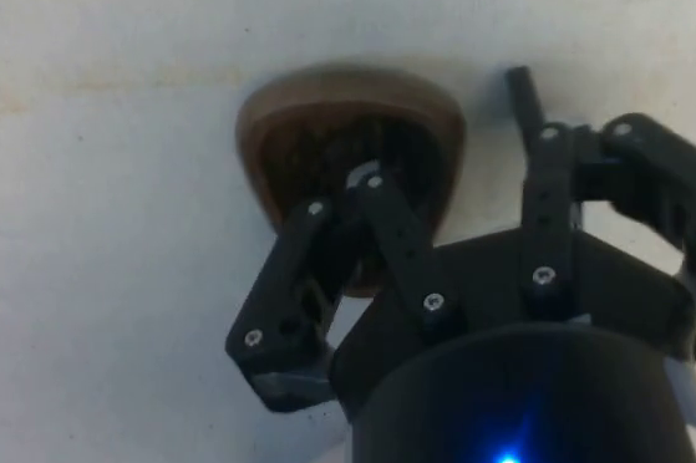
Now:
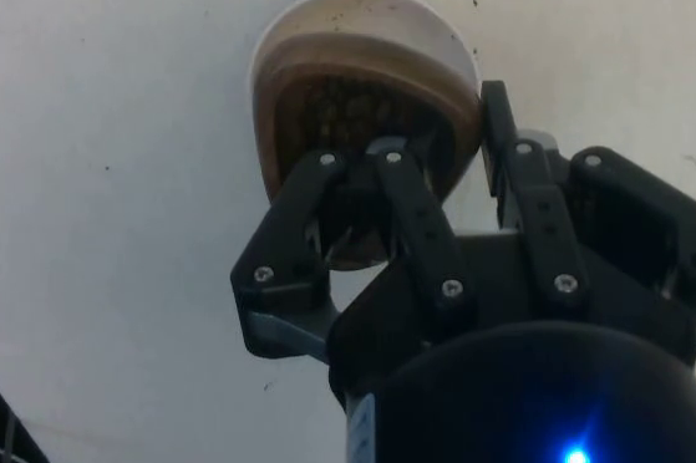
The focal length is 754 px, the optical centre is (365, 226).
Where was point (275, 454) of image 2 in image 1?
out of view
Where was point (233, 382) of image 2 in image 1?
out of view
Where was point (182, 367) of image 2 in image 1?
out of view
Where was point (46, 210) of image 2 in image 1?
out of view
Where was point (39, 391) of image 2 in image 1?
out of view
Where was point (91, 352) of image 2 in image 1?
out of view
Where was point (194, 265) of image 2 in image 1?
out of view
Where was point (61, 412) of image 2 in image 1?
out of view
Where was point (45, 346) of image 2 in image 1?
out of view
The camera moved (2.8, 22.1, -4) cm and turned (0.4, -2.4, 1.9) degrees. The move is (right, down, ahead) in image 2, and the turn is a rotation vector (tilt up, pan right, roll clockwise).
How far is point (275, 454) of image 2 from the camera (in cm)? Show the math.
In image 1: out of view, so can't triangulate
Depth by eye ≈ 66.0 cm
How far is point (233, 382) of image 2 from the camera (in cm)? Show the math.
In image 1: out of view, so can't triangulate
Depth by eye ≈ 60.9 cm
